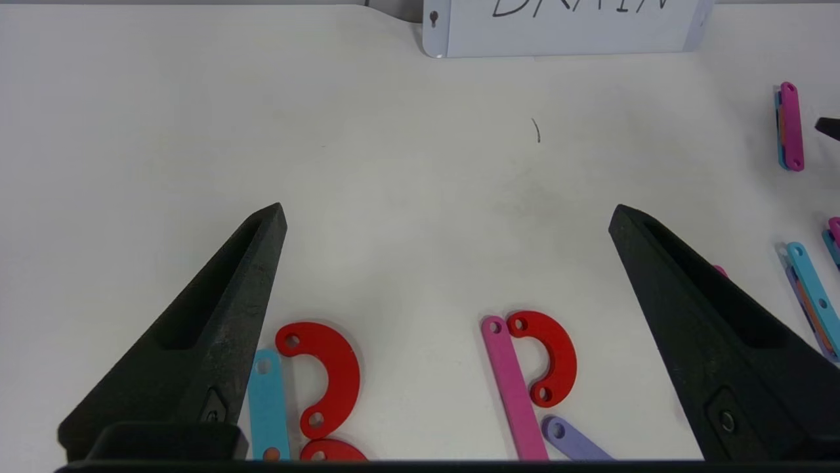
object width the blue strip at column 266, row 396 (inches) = 0.8
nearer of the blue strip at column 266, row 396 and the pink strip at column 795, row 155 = blue strip
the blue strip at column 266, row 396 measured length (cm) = 5.6
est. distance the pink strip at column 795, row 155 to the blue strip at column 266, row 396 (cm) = 56.5
